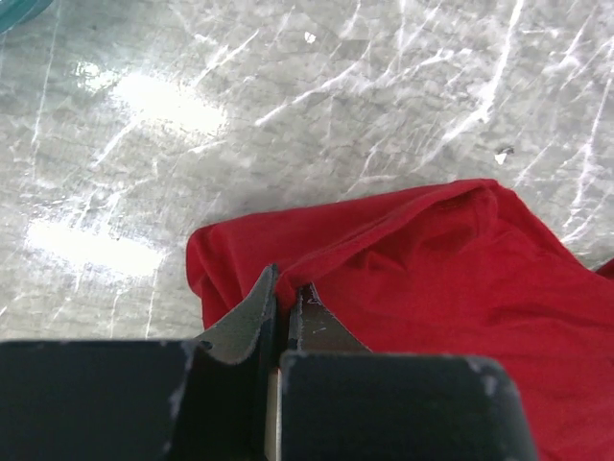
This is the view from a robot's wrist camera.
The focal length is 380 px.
Measured from the camera, the spot at (163, 215) is 24.5 cm away.
A string stretched from the spot at (22, 81) to the spot at (129, 112) would measure 5.8 cm.
The real-world distance between the spot at (109, 92) and the spot at (42, 208) is approximately 8.2 cm.
Between the spot at (115, 219) and the spot at (77, 269), the distance is 4.1 cm.
The distance from the camera to the spot at (77, 269) is 23.8 cm.
